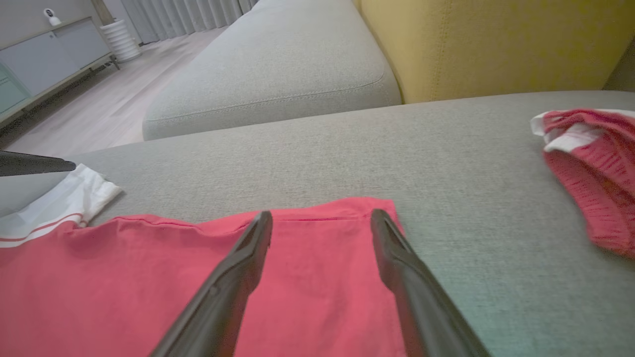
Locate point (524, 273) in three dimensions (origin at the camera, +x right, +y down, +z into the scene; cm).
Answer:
(11.4, 4.2, 13.1)

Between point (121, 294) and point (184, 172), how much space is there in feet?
0.437

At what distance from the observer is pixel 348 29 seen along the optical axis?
2.117 feet

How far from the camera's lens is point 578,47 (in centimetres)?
32.0

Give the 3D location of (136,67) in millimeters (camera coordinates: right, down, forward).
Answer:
(-1845, -1329, 2418)

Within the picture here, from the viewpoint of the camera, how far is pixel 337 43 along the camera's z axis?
55.4cm

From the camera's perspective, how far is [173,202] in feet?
0.712

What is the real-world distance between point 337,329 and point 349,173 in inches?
4.79

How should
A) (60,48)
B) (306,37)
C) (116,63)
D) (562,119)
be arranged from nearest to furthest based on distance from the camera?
(562,119) < (306,37) < (60,48) < (116,63)

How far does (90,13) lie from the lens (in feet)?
7.908

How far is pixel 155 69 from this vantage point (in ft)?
7.202

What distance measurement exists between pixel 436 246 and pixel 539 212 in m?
0.075

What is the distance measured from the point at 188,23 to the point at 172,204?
4037 millimetres

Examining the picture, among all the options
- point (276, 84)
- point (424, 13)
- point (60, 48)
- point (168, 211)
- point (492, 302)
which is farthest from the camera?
point (60, 48)

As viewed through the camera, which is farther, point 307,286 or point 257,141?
point 257,141

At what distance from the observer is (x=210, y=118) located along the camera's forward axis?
18.94 inches

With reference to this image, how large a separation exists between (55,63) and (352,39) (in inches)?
103.87

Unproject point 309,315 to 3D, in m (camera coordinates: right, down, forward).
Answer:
(-0.004, 0.063, 0.130)

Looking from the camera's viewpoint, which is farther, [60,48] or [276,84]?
[60,48]

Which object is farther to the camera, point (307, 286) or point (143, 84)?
point (143, 84)

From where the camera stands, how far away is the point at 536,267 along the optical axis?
0.434 ft

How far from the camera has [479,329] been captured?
0.117 m

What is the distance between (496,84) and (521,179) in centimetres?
27.9
